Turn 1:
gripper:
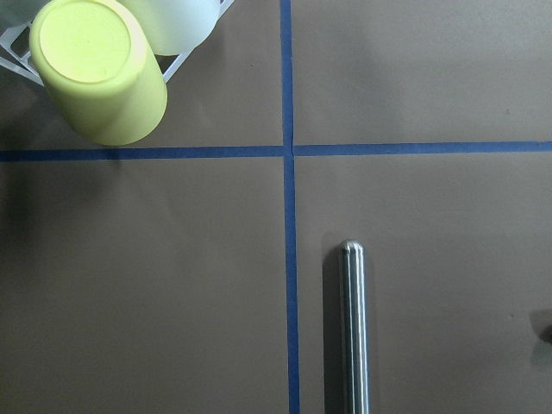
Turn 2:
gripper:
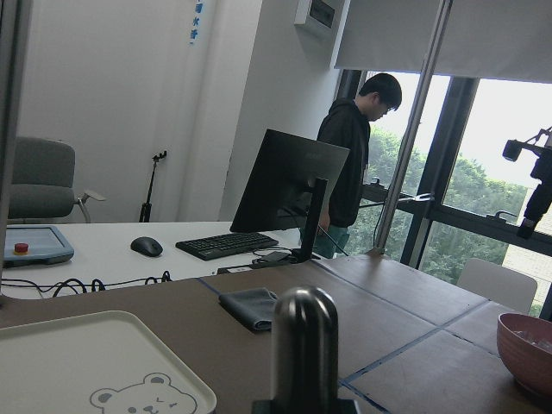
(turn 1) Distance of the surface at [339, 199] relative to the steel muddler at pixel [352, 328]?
~0.116 m.
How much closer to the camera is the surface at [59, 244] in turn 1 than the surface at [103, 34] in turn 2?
2.110 m.
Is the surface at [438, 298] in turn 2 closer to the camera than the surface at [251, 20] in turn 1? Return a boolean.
False
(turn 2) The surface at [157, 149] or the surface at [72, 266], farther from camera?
The surface at [157, 149].
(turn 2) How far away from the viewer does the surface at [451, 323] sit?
~0.954 m.
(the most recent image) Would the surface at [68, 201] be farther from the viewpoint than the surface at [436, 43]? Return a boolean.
True
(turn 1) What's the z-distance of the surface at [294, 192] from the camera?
~0.364 m.
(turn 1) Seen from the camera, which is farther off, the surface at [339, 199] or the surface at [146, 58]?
The surface at [339, 199].
